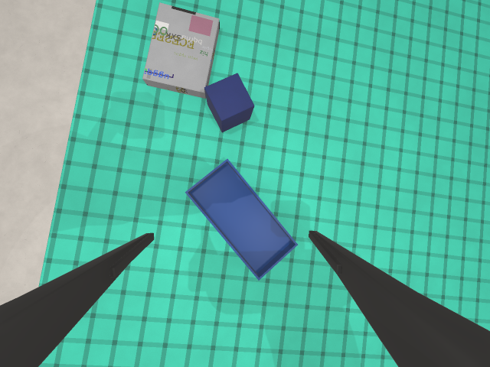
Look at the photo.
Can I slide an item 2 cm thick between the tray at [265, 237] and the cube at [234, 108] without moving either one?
Yes.
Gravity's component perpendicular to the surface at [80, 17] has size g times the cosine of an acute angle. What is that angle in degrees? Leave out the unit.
0
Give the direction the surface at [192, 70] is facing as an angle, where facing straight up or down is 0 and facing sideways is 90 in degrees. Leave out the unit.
0
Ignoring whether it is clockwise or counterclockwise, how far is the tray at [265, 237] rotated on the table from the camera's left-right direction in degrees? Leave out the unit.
50
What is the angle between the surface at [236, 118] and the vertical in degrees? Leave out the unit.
0
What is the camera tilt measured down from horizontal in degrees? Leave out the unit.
83
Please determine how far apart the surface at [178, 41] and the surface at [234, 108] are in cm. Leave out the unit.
11
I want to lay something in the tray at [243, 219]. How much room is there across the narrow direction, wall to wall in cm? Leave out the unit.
6
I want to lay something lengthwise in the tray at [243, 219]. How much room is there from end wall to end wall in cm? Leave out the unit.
12
